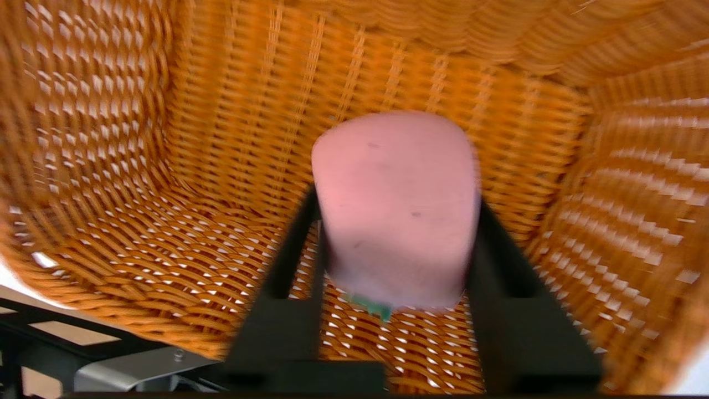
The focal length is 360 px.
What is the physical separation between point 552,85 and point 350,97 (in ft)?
0.381

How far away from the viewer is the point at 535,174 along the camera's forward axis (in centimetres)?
21.4

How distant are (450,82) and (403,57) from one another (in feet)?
0.102

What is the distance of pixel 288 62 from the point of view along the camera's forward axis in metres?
0.218

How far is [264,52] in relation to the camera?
0.219 meters

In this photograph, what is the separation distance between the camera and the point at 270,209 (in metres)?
0.242

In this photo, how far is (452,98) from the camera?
0.210 meters

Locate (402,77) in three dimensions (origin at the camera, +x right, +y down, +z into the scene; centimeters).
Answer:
(2.8, -7.3, 21.1)

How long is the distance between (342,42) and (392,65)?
3.3 cm

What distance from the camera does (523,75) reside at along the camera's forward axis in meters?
0.202

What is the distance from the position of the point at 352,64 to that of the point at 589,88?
13.4 cm

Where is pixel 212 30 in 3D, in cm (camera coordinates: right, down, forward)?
(-8.8, -10.6, 21.9)

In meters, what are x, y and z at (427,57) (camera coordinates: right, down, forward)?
(0.042, -0.083, 0.207)

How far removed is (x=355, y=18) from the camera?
0.673 ft

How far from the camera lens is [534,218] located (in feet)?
0.726

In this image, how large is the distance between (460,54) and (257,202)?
157mm

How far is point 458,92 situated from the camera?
0.208m

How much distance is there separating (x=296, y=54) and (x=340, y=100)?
0.039 metres
